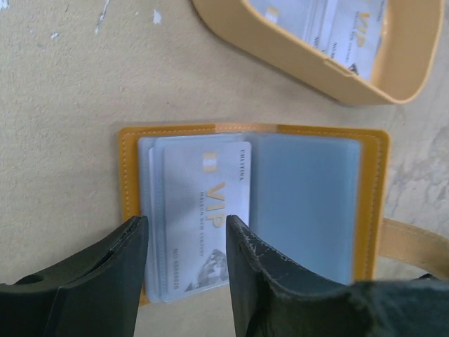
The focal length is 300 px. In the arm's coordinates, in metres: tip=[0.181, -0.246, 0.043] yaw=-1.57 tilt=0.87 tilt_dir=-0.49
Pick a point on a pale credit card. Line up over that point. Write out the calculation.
Pale credit card: pixel (206, 168)
Spot straight below the gripper: (174, 216)
Offset right in the picture ~ 0.016 m
Offset up in the picture ~ 0.025 m
Picture right, in the arm's axes = (cos(yaw), sin(yaw)) = (cos(-1.57), sin(-1.57)) = (0.001, -1.000)
Picture up, in the arm's axes = (-sin(yaw), cos(yaw)) = (1.000, 0.001)
Move = offset right * picture right + offset up * picture up = 0.016 * (0.001, -1.000) + 0.025 * (1.000, 0.001) = (0.025, -0.016) m
New position = tip + move = (0.181, -0.246) + (0.025, -0.016) = (0.206, -0.262) m
Length of the move = sqrt(0.025**2 + (-0.016)**2) = 0.030 m
Already lined up (within 0.02 m)? 0.030 >= 0.02, so no
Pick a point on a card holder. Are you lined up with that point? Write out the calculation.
Card holder: pixel (318, 165)
Spot straight below the gripper: (174, 216)
Offset right in the picture ~ 0.057 m
Offset up in the picture ~ 0.028 m
Picture right, in the arm's axes = (cos(yaw), sin(yaw)) = (cos(-1.57), sin(-1.57)) = (0.001, -1.000)
Picture up, in the arm's axes = (-sin(yaw), cos(yaw)) = (1.000, 0.001)
Move = offset right * picture right + offset up * picture up = 0.057 * (0.001, -1.000) + 0.028 * (1.000, 0.001) = (0.028, -0.057) m
New position = tip + move = (0.181, -0.246) + (0.028, -0.057) = (0.209, -0.303) m
Length of the move = sqrt(0.028**2 + (-0.057)**2) = 0.064 m
Lined up (within 0.02 m)? 0.064 >= 0.02, so no
